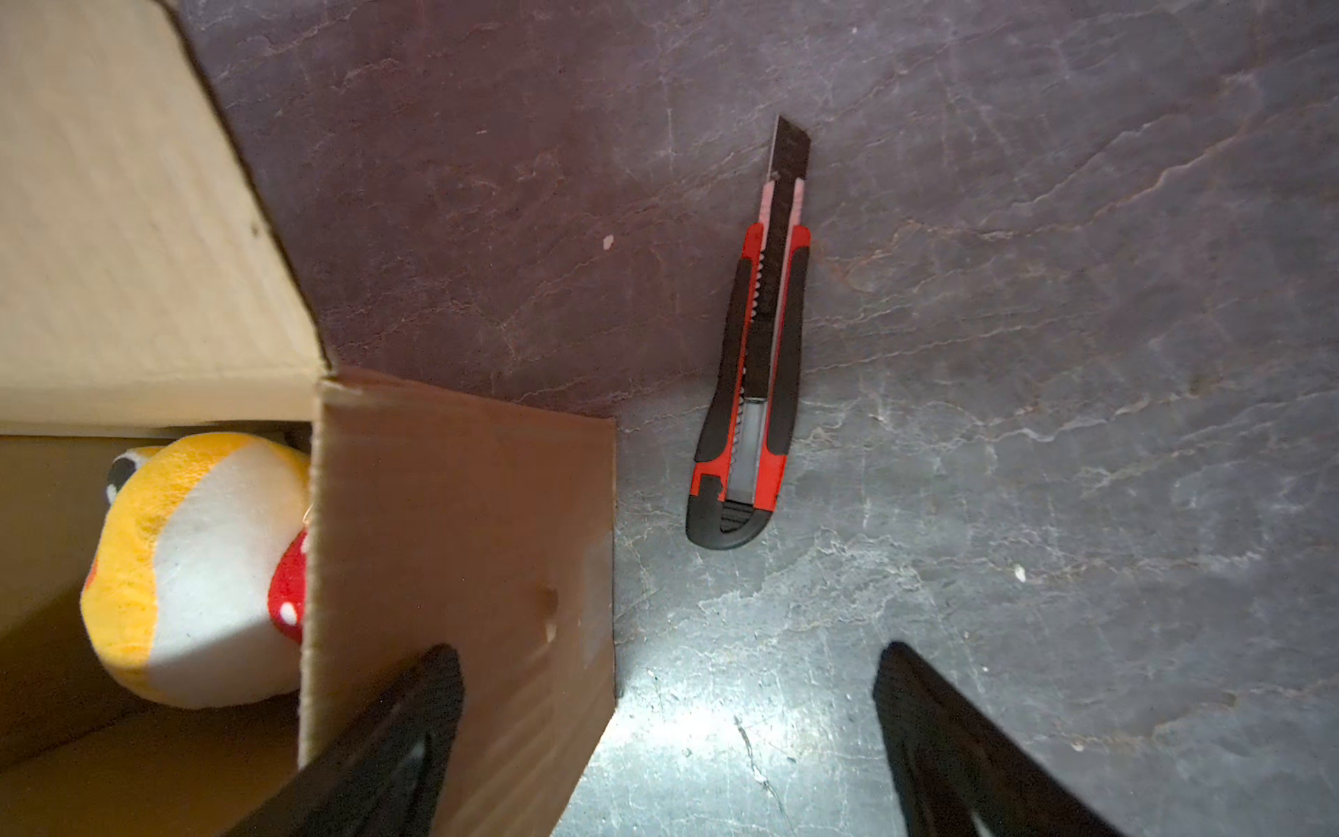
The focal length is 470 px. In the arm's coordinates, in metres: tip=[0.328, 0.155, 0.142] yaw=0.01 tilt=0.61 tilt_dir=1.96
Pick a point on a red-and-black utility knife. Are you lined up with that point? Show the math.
Red-and-black utility knife: pixel (750, 413)
Where the gripper would land, going straight down: (722, 556)
Gap right in the picture: about 0.014 m
Gap up in the picture: about 0.058 m
Picture right, in the arm's axes = (cos(yaw), sin(yaw)) = (cos(0.01), sin(0.01)) = (1.000, 0.010)
Picture up, in the arm's axes = (-sin(yaw), cos(yaw)) = (-0.010, 1.000)
Move = gap right * picture right + gap up * picture up = 0.014 * (1.000, 0.010) + 0.058 * (-0.010, 1.000) = (0.013, 0.058) m
Goal = tip + move = (0.328, 0.155) + (0.013, 0.058) = (0.341, 0.213) m
Length of the move = sqrt(0.013^2 + 0.058^2) = 0.059 m
Lined up (within 0.02 m)? 0.059 >= 0.02, so no
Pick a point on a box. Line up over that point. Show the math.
Box: pixel (160, 338)
Where the gripper would land, going straight down: (722, 556)
Gap right in the picture: about -0.072 m
Gap up in the picture: about 0.059 m
Picture right, in the arm's axes = (cos(yaw), sin(yaw)) = (cos(0.01), sin(0.01)) = (1.000, 0.010)
Picture up, in the arm's axes = (-sin(yaw), cos(yaw)) = (-0.010, 1.000)
Move = gap right * picture right + gap up * picture up = -0.072 * (1.000, 0.010) + 0.059 * (-0.010, 1.000) = (-0.073, 0.058) m
Goal = tip + move = (0.328, 0.155) + (-0.073, 0.058) = (0.255, 0.213) m
Length of the move = sqrt((-0.073)^2 + 0.058^2) = 0.093 m
Lined up before moving (within 0.02 m)? 0.093 >= 0.02, so no
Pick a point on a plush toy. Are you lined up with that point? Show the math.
Plush toy: pixel (192, 597)
Where the gripper would land, going straight down: (722, 556)
Gap right in the picture: about -0.180 m
Gap up in the picture: about -0.006 m
Picture right, in the arm's axes = (cos(yaw), sin(yaw)) = (cos(0.01), sin(0.01)) = (1.000, 0.010)
Picture up, in the arm's axes = (-sin(yaw), cos(yaw)) = (-0.010, 1.000)
Move = gap right * picture right + gap up * picture up = -0.180 * (1.000, 0.010) + (-0.006) * (-0.010, 1.000) = (-0.180, -0.008) m
Goal = tip + move = (0.328, 0.155) + (-0.180, -0.008) = (0.148, 0.147) m
Length of the move = sqrt((-0.180)^2 + (-0.008)^2) = 0.180 m
Lined up (within 0.02 m)? 0.180 >= 0.02, so no
